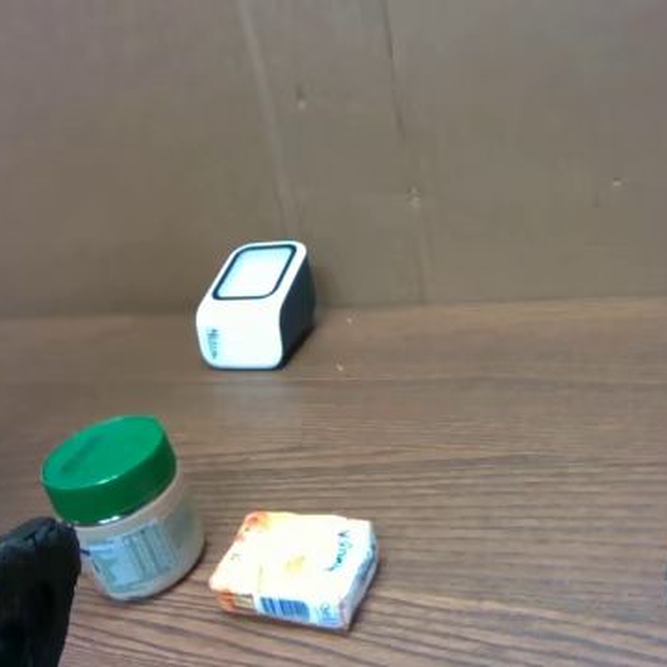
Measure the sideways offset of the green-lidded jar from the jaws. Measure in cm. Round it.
left by 14 centimetres

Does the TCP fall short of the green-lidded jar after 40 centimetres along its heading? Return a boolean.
false

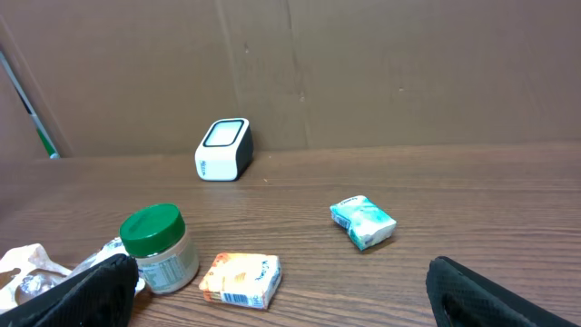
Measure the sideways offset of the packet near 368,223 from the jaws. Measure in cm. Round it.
right by 9 centimetres

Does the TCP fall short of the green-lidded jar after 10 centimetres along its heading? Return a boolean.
true

